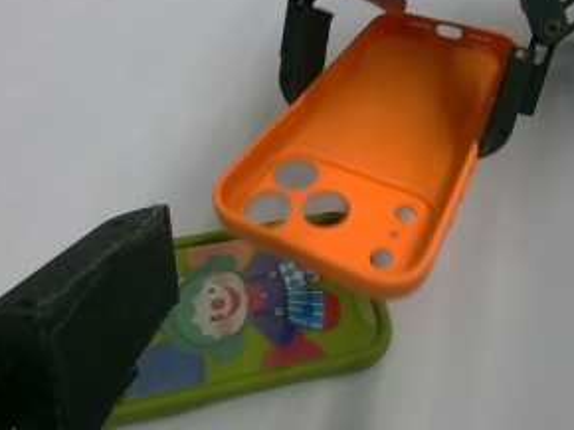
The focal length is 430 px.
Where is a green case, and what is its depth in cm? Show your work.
Location: (266, 327)
Edge pixels: (215, 232), (253, 390)
Span in pixels = sqrt((253 - 215)**2 + (390 - 232)**2) = 163 px
Physical span ~ 7.5 cm
Depth = focal length * physical span / span in pixels = 430 * 7.5 / 163 = 19.8 cm
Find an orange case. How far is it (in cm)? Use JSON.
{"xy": [365, 157], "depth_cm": 16.9}
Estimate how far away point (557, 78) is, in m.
0.31
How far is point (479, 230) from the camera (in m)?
0.23
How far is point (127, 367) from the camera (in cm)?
7.0
